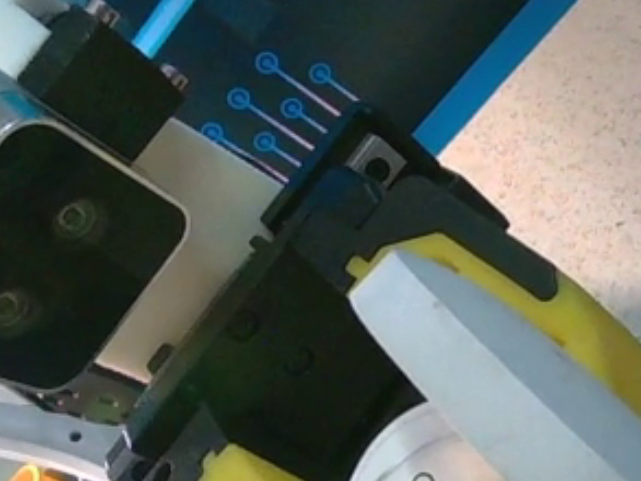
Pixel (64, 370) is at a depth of 15.2 cm.
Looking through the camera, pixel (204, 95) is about 69.0 cm away.
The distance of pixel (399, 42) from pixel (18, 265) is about 59.1 cm.
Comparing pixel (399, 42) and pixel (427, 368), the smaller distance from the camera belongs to pixel (427, 368).
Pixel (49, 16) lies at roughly 15.4 cm from the camera.
